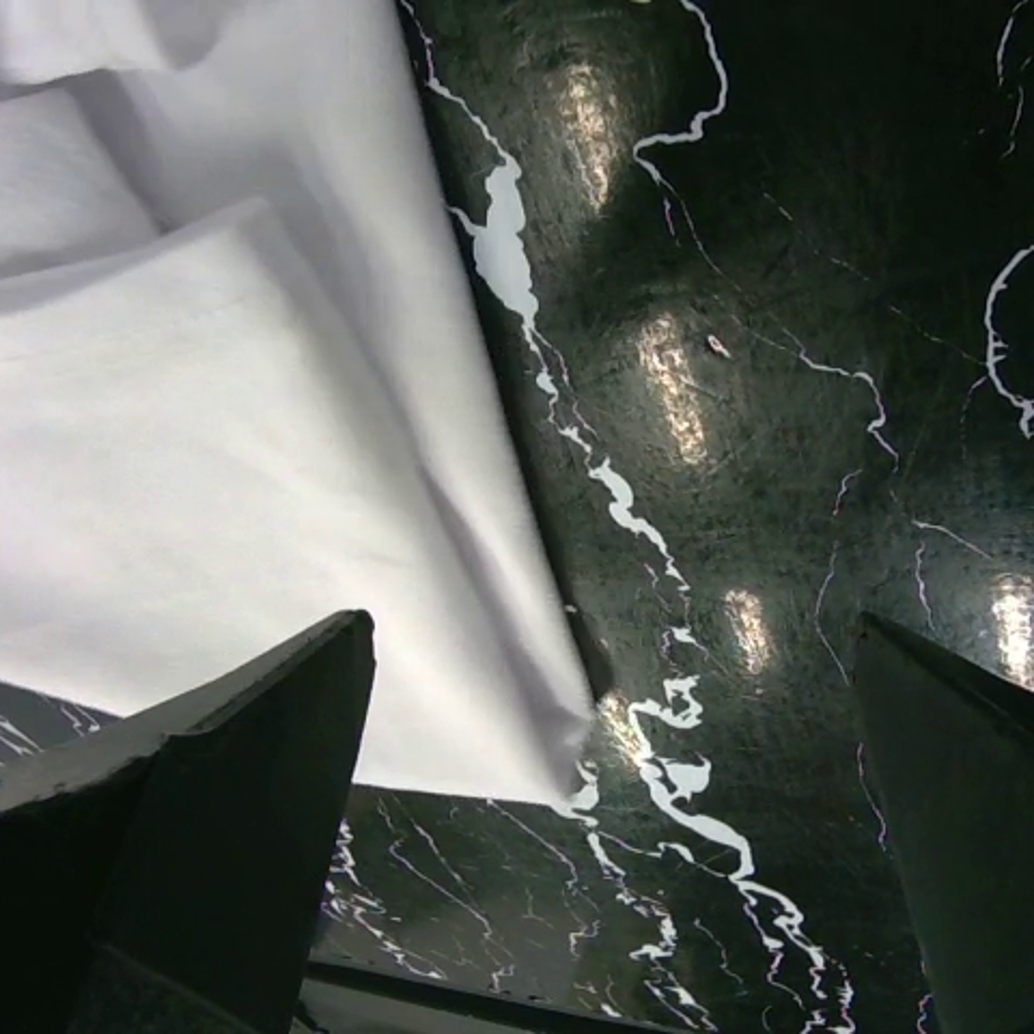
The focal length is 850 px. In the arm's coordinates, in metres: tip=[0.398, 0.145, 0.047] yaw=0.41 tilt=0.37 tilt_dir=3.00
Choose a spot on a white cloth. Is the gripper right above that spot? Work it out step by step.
White cloth: pixel (74, 210)
Going straight down, the gripper lands at: (665, 508)
Gap right in the image ≈ -0.110 m
Gap up in the image ≈ 0.058 m
Image right, in the arm's axes = (cos(yaw), sin(yaw)) = (cos(0.41), sin(0.41)) = (0.917, 0.399)
Image up, in the arm's axes = (-sin(yaw), cos(yaw)) = (-0.399, 0.917)
Move = gap right × image right + gap up × image up = -0.110 × (0.917, 0.399) + 0.058 × (-0.399, 0.917) = (-0.124, 0.009) m
Goal = tip + move = (0.398, 0.145) + (-0.124, 0.009) = (0.274, 0.154) m
Distance to move = √((-0.124)² + 0.009²) = 0.124 m
Lined up (within 0.02 m)? 0.124 ≥ 0.02, so no
